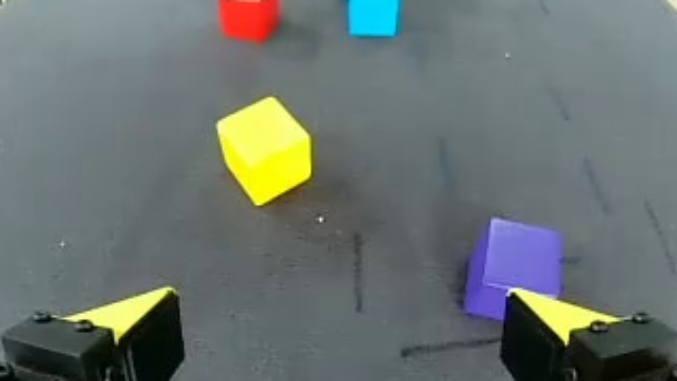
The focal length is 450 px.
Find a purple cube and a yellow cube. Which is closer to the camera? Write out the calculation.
Purple cube: pixel (517, 255), depth ≈ 15.1 cm
Yellow cube: pixel (267, 149), depth ≈ 18.0 cm
Compare the depths: 15.1 < 18.0
Answer: purple cube
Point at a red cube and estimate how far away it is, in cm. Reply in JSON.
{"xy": [248, 1], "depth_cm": 25.8}
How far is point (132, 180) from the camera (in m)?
0.203
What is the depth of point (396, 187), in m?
0.207
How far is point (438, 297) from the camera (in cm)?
17.1
